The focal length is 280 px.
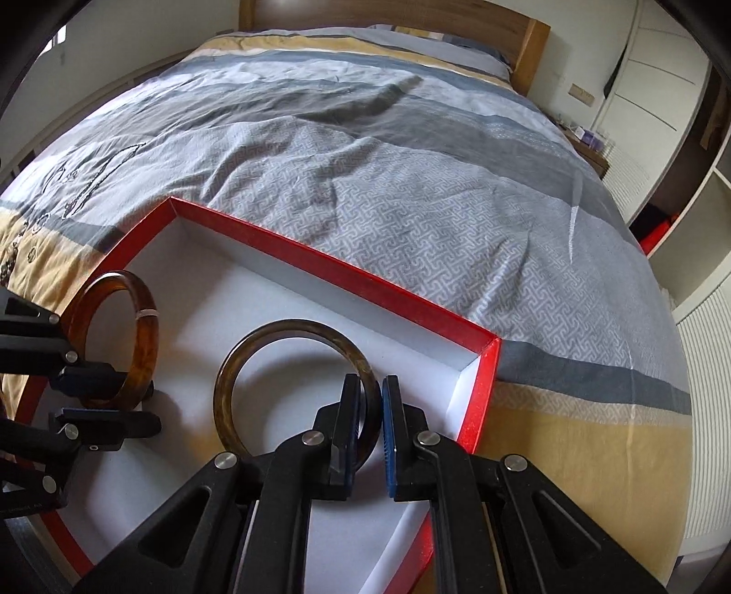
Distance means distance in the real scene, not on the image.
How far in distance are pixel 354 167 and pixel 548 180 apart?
0.218 metres

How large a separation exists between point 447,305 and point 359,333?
0.046 metres

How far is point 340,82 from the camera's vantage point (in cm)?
37.6

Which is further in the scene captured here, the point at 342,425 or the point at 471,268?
the point at 471,268

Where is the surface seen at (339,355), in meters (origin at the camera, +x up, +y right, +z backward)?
(-0.020, -0.015, -0.128)

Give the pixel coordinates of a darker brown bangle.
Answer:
[293, 327]

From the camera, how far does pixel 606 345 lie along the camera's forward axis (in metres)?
0.136

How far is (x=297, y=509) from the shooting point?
52mm

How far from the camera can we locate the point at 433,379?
0.124 meters

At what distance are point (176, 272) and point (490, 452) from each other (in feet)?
0.636

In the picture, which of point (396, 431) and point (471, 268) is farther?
point (471, 268)

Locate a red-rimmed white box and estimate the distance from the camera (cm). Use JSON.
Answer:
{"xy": [320, 261], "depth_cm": 11.5}

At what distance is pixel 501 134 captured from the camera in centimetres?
31.1

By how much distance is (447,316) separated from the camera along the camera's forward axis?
0.106m

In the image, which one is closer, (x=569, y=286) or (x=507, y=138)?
(x=569, y=286)

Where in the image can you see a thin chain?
(96,178)

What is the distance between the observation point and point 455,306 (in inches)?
5.48

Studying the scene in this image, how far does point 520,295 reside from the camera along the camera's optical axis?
147mm

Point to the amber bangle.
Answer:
[146,329]

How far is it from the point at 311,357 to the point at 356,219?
9.0cm

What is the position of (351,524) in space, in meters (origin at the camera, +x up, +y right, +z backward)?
(-0.086, -0.008, -0.090)
